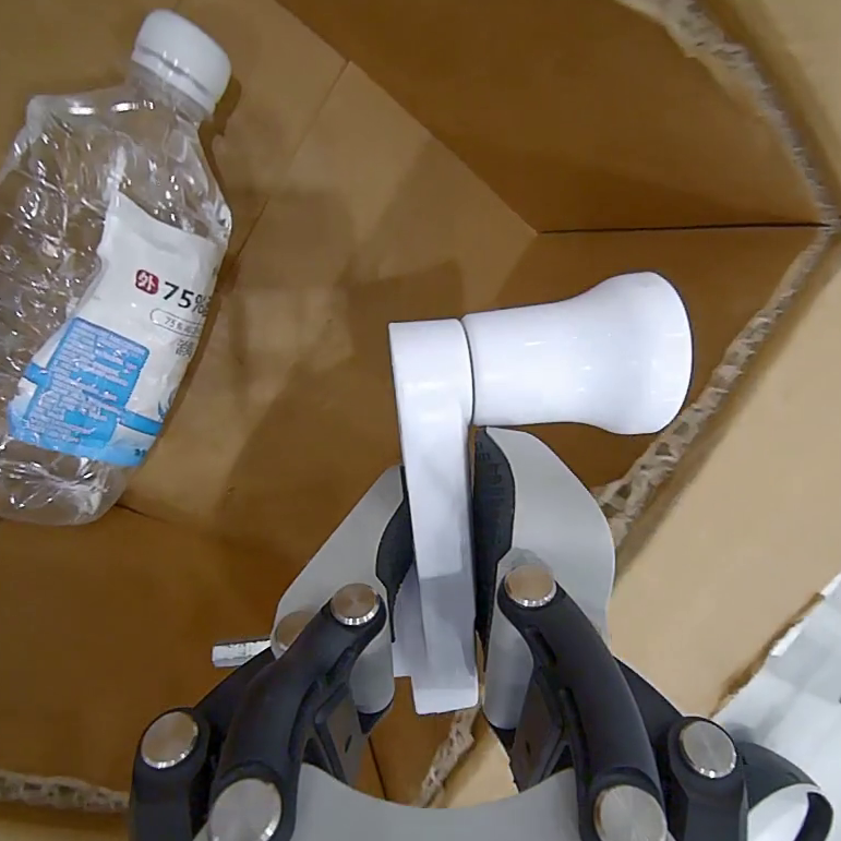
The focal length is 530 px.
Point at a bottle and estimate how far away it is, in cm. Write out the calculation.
Pixel: (83, 283)
Endpoints: (10, 520), (179, 15)
Size in pixels = √((179 - 10)² + (520 - 15)²) = 533 px
Actual size ≈ 18.7 cm
Depth = focal length × actual size / size in pixels = 530 × 18.7 / 533 = 18.6 cm
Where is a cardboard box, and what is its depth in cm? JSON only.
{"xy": [611, 65], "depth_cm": 12.6}
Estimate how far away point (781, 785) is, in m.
1.58
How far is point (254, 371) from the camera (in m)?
0.24
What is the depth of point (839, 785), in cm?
238.9
